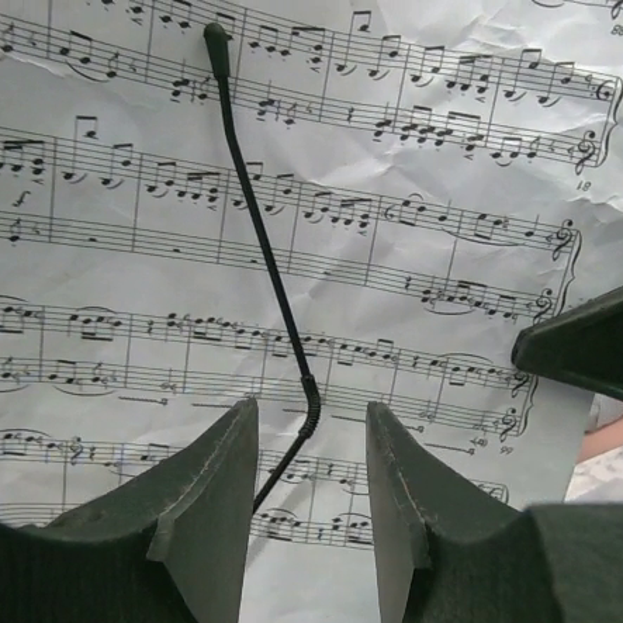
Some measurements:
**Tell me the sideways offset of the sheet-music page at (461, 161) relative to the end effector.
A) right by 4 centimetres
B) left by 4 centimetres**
A

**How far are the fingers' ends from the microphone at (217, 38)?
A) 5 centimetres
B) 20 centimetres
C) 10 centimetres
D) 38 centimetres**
C

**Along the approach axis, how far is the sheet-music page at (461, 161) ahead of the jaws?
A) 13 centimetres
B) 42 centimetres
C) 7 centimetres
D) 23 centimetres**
C

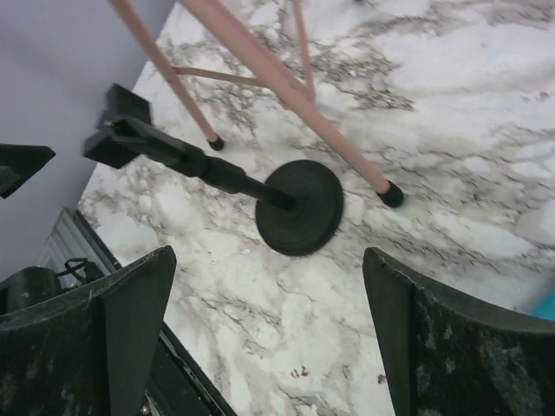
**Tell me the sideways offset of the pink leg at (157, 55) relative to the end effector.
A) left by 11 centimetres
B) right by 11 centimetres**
A

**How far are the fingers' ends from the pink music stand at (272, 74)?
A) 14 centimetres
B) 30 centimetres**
A

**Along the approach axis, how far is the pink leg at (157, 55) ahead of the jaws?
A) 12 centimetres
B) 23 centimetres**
B

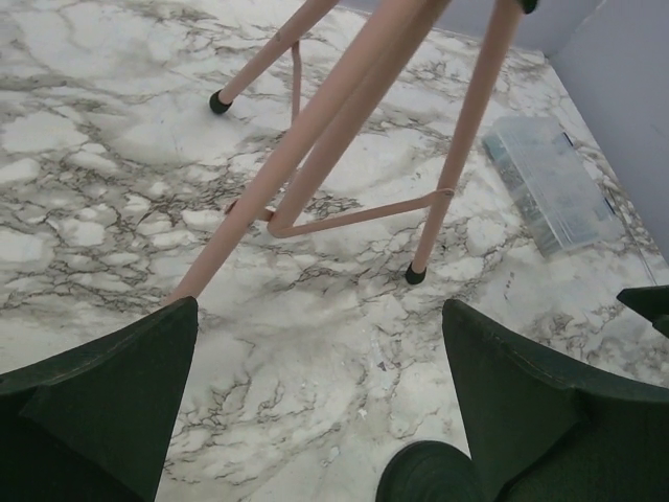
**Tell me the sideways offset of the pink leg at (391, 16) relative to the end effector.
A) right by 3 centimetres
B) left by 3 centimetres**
A

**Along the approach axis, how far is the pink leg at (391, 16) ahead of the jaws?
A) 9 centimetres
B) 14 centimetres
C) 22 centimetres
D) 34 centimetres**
A

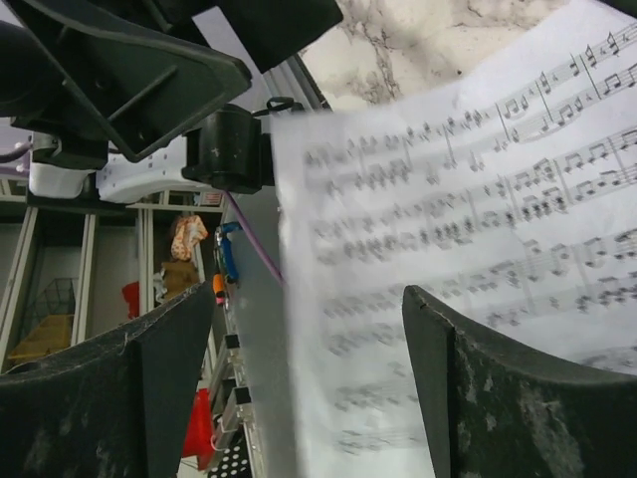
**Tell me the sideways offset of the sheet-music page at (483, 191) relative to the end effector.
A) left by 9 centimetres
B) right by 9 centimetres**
B

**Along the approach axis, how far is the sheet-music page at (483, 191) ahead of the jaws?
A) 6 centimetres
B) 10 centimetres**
A

